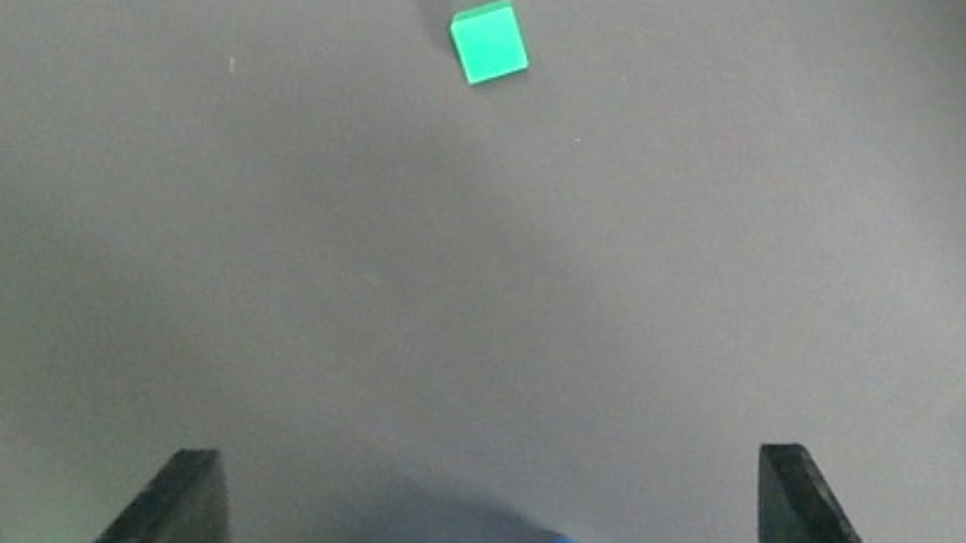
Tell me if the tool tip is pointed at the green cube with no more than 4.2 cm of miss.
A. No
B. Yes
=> A. No
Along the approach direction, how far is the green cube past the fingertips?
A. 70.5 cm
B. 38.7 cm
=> B. 38.7 cm
